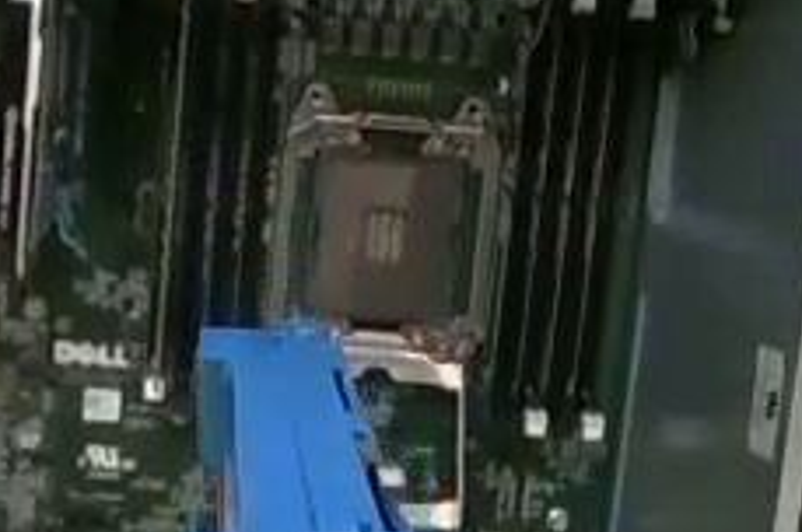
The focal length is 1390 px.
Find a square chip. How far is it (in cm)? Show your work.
Location: (386, 253)
Edges: (383, 323), (393, 155)
Span in the image = √((393 − 383)² + (323 − 155)²) = 168 px
Physical span ≈ 6.0 cm
Depth = focal length × physical span ÷ span in the image = 1390 × 6.0 ÷ 168 = 49.6 cm
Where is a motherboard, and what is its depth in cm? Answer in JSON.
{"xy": [106, 78], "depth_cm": 48.7}
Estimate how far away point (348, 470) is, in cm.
19.1
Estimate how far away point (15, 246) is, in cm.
42.0
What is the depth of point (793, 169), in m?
0.382
